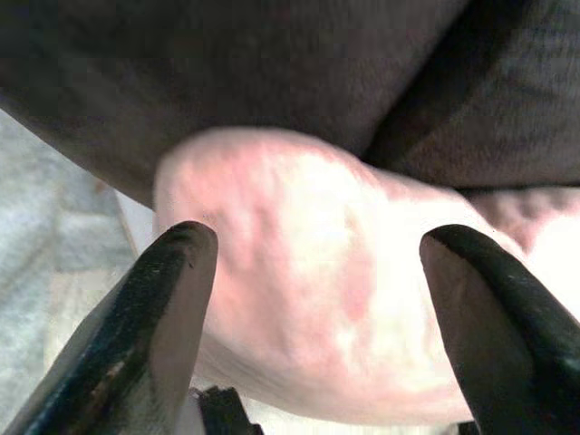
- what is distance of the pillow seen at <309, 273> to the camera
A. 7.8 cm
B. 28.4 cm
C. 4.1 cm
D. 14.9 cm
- D
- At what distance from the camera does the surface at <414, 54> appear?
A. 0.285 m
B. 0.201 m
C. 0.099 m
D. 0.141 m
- D
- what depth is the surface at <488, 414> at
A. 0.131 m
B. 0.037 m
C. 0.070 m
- C
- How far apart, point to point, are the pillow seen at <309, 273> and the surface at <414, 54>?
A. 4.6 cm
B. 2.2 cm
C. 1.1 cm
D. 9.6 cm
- D
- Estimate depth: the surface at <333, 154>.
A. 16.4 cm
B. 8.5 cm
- A
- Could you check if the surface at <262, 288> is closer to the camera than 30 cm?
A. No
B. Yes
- B
